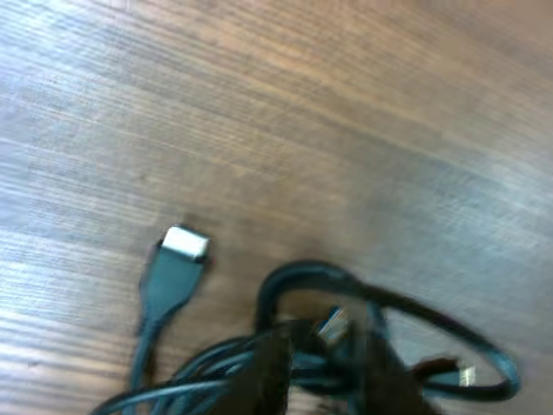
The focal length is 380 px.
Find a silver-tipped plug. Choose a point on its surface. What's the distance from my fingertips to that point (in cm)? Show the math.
Where the fingertips would meet: at (325, 348), depth: about 9.5 cm
Silver-tipped plug: at (183, 247), depth: about 15.4 cm
Ahead = object depth - fingertip depth = 15.4 - 9.5 = 5.9 cm
Right of the fingertips: about -5.8 cm
Down from the fingertips: about -2.0 cm
Total distance = sqrt(ahead^2 + right^2 + down^2) = sqrt(5.9^2 + (-5.8)^2 + (-2.0)^2) = 8.5 cm
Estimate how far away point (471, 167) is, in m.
0.18
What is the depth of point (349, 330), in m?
0.18
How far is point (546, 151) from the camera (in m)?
0.18
